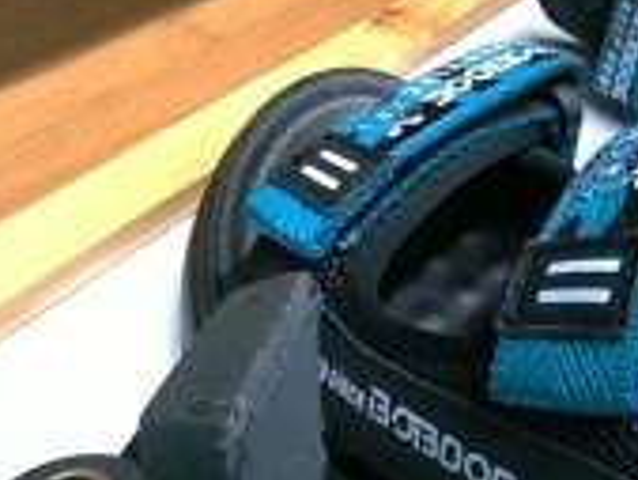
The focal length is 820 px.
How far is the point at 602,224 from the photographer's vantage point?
0.086 metres

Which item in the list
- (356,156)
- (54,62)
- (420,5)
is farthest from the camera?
(420,5)

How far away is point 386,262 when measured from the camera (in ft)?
0.436

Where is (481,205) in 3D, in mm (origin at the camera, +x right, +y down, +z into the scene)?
(31, -6, 152)

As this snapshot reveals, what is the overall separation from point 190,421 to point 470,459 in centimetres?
5.3

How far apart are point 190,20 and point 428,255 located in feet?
0.502

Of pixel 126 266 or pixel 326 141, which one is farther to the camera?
pixel 126 266

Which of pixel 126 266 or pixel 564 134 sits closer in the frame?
pixel 564 134

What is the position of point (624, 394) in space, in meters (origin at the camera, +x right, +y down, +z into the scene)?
(0.036, 0.018, 0.092)

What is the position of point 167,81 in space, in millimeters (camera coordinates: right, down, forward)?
(-41, -45, 244)

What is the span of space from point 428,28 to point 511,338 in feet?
0.634

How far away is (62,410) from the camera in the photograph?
6.63 inches

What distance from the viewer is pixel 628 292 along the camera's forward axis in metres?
0.090

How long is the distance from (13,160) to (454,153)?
0.399ft

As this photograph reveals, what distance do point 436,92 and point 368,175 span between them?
0.87 inches

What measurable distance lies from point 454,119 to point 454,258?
0.025m

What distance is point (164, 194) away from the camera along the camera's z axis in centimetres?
20.3

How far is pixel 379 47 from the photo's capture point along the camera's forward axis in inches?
10.05

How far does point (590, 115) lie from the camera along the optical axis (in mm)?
249

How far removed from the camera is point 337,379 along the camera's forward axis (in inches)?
4.40

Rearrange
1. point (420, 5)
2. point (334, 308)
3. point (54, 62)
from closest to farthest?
point (334, 308), point (54, 62), point (420, 5)

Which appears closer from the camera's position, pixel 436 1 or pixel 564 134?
pixel 564 134

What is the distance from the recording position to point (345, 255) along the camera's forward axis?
13.2cm
